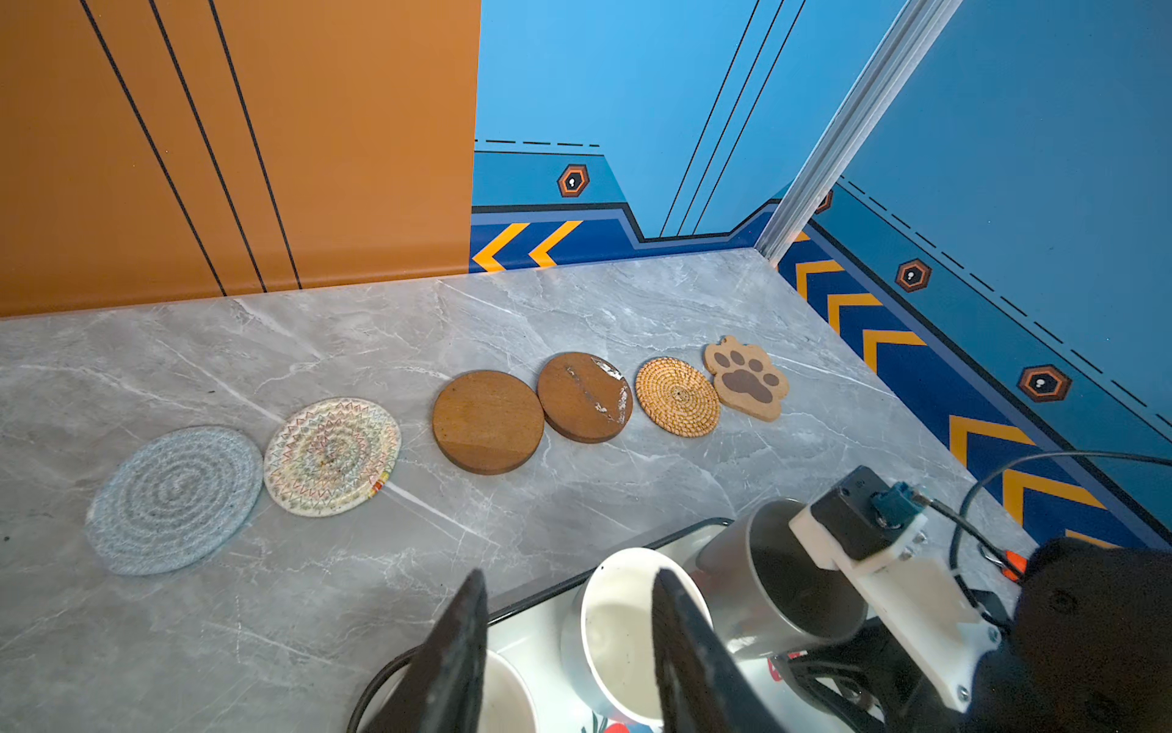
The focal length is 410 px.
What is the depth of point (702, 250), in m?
0.766
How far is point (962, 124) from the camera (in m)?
0.548
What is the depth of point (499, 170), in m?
0.491
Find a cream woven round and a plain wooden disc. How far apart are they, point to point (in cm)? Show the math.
Cream woven round: at (677, 395), depth ≈ 49.5 cm
Plain wooden disc: at (486, 416), depth ≈ 40.8 cm
Difference across the image ≈ 21.3 cm
Depth difference = 49.5 - 40.8 = 8.7 cm
Straight-line distance = sqrt(difference across the image^2 + depth difference^2) = sqrt(21.3^2 + 8.7^2) = 23.0 cm
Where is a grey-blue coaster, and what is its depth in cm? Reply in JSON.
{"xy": [177, 499], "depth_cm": 31.1}
